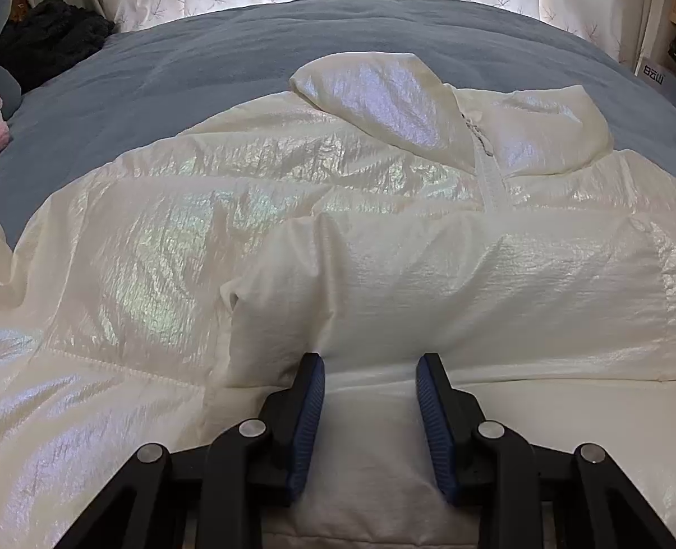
[INFO] viewer distance to the shiny cream puffer jacket @ [366, 212]: 13.6 cm
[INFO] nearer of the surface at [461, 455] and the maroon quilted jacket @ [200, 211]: no maroon quilted jacket visible
[INFO] distance from camera to the surface at [143, 180]: 15.4 cm
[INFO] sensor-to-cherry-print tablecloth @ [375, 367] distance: no cherry-print tablecloth in this image
[INFO] farther item, the grey-blue bed @ [231, 49] vs the surface at [481, 136]: the grey-blue bed @ [231, 49]
